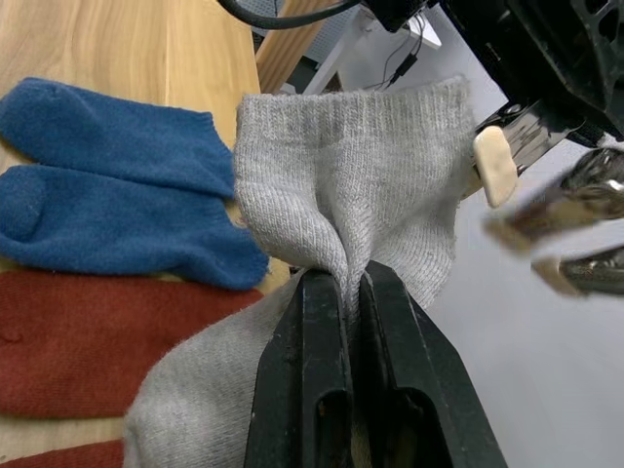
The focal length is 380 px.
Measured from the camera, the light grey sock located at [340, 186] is 10.0 cm away.
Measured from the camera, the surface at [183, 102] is 35.3 cm away.
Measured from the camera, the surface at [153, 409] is 9.8 cm away.
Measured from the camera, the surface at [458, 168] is 10.4 cm away.
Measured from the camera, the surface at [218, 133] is 35.4 cm away.
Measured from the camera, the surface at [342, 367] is 6.1 cm away.
